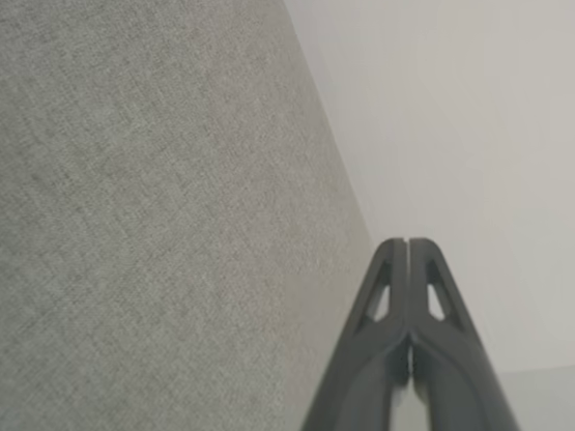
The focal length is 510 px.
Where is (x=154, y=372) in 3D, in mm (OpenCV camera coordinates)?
(-50, 61, 221)

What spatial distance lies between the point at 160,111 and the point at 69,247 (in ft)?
0.248

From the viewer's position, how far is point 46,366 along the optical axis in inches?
7.35

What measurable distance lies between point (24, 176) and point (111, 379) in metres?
0.077

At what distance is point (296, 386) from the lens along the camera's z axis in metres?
0.302

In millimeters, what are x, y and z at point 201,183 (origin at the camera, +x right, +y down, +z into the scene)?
(-40, -16, 260)

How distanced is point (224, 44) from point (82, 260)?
0.519ft

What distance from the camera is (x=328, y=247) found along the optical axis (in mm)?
377

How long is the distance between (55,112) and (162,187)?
54 millimetres

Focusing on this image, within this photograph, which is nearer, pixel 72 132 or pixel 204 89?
pixel 72 132

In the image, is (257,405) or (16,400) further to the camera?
(257,405)

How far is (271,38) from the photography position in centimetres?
36.9

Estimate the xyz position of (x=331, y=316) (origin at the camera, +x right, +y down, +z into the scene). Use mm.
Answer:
(30, 68, 354)

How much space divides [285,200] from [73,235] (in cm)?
15.1

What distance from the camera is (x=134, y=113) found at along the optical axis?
229mm

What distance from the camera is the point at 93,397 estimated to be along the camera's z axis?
7.82 inches

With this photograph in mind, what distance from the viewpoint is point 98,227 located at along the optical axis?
208mm

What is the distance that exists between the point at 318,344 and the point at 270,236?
78 mm

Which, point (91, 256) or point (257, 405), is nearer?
point (91, 256)

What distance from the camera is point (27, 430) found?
18.0 cm

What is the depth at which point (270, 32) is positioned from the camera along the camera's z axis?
36.9 centimetres
